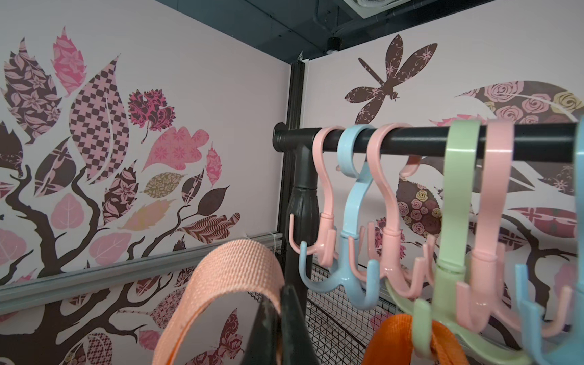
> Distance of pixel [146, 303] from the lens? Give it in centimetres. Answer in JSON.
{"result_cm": 47}
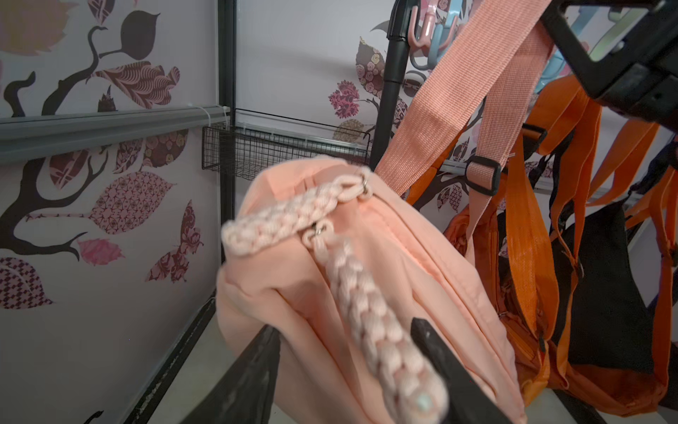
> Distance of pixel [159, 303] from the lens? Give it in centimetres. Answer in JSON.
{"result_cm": 47}
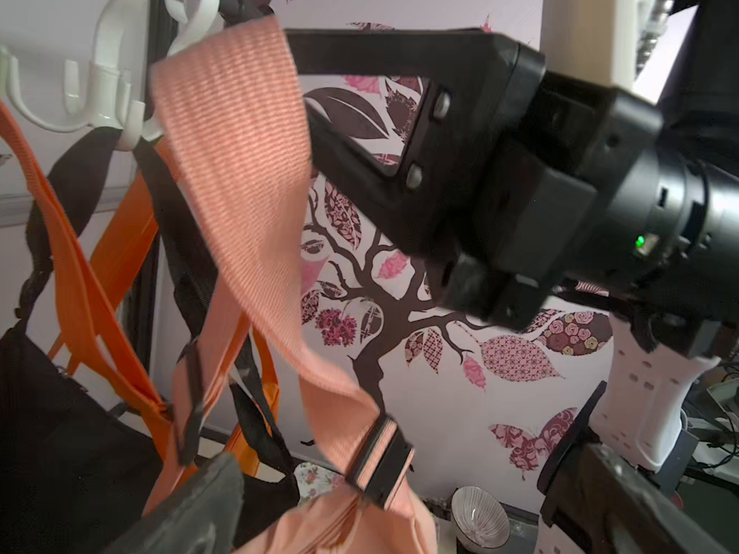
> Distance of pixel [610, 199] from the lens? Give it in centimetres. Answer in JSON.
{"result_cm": 9}
